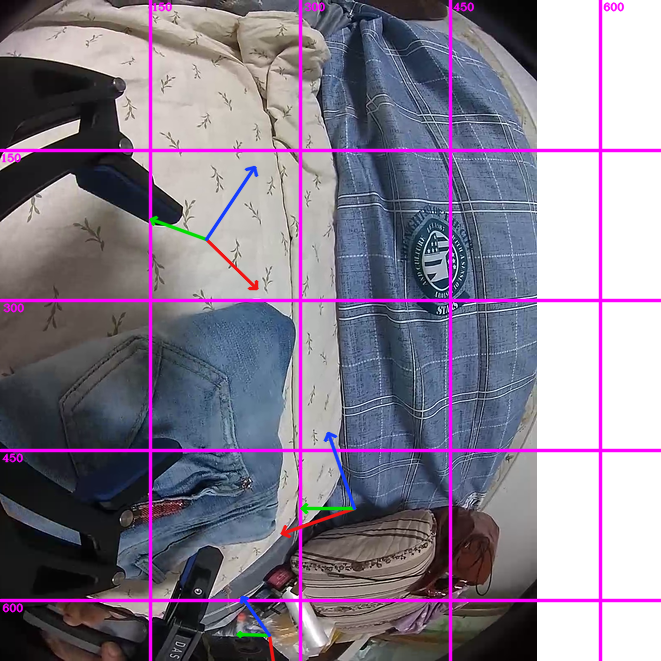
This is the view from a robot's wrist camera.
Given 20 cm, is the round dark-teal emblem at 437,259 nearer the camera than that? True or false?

false

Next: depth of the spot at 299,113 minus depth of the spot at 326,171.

roughly -5.3 cm

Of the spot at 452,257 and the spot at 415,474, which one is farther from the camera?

the spot at 415,474

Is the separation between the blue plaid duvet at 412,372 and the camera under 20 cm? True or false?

false

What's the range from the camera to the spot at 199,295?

roughly 19.8 cm

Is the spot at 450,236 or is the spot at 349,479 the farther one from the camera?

the spot at 349,479

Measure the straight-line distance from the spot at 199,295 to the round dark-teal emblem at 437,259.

roughly 32.4 cm

